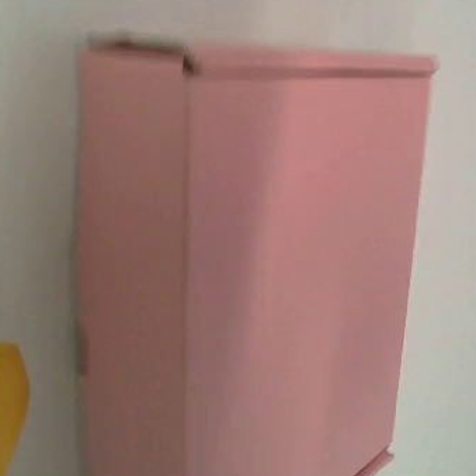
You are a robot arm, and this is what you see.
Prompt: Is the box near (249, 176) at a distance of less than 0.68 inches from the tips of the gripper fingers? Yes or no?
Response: no

